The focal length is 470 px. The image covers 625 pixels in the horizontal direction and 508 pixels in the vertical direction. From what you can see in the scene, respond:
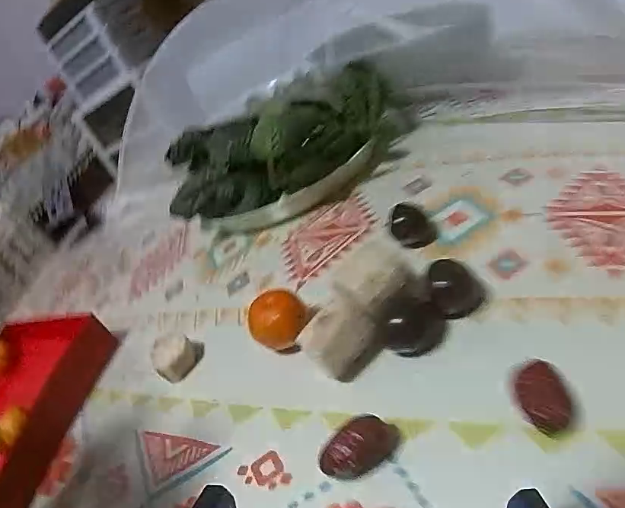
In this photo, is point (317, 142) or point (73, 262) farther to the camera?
point (73, 262)

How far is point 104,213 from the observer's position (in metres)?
0.64

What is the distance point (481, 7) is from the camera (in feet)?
1.22

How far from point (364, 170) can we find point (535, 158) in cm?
13.8

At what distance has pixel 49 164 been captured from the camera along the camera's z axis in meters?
1.51

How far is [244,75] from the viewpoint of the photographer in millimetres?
584

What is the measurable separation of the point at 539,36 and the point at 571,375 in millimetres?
300

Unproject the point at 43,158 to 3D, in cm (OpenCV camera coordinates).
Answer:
(-96.9, -40.0, 148.5)

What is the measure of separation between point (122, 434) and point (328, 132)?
0.825 ft

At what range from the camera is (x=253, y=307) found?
0.822ft

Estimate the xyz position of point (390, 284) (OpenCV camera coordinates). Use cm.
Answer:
(3.7, 1.4, 22.1)

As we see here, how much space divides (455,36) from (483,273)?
0.824ft

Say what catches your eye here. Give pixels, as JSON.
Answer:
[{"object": "tray", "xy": [19, 424]}]

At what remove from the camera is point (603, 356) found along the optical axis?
166 mm

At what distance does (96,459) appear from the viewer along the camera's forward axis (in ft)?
0.85

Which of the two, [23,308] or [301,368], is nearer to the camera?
[301,368]

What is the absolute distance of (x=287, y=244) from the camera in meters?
0.34

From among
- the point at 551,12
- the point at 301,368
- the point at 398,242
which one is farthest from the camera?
the point at 551,12
